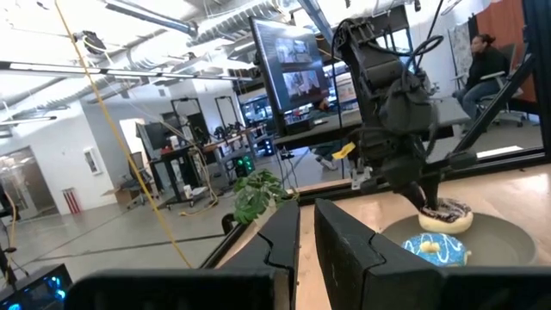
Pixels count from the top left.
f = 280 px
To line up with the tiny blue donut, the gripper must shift right.
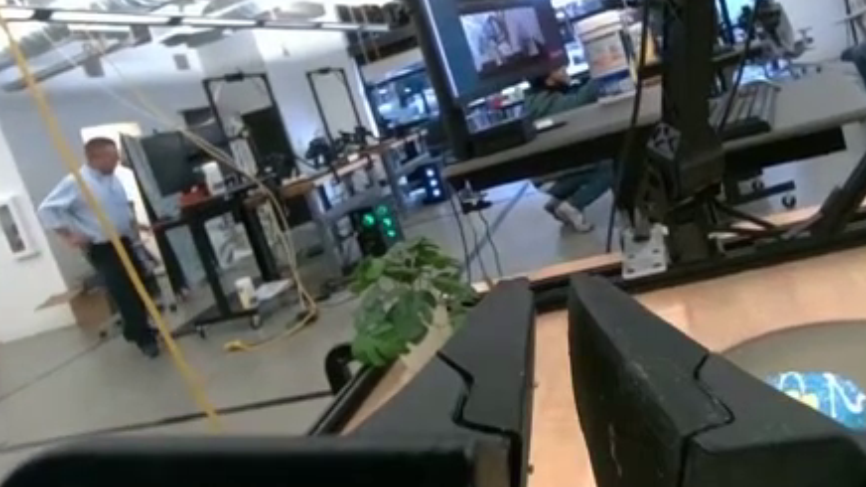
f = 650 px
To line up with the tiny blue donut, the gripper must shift right.
